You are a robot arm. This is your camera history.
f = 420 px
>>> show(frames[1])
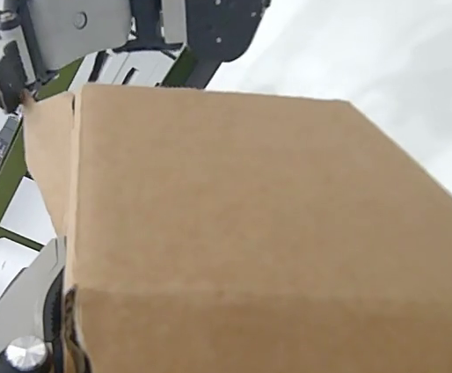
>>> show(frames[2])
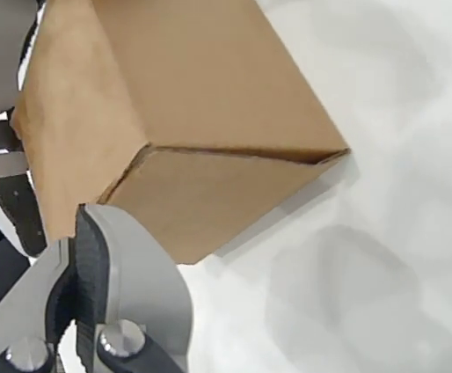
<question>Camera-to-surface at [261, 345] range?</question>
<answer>about 18.4 cm</answer>
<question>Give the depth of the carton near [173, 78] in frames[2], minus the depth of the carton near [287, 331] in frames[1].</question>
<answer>6.3 cm</answer>
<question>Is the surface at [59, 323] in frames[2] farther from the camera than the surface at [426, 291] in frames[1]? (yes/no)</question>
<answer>yes</answer>
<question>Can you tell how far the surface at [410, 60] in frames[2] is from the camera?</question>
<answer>about 14.1 cm</answer>
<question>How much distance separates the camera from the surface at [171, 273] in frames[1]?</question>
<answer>about 6.1 cm</answer>
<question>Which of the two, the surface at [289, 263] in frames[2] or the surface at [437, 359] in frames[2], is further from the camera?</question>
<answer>the surface at [289, 263] in frames[2]</answer>
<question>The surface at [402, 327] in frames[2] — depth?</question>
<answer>about 14.3 cm</answer>
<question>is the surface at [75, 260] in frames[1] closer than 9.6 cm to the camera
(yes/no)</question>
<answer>yes</answer>
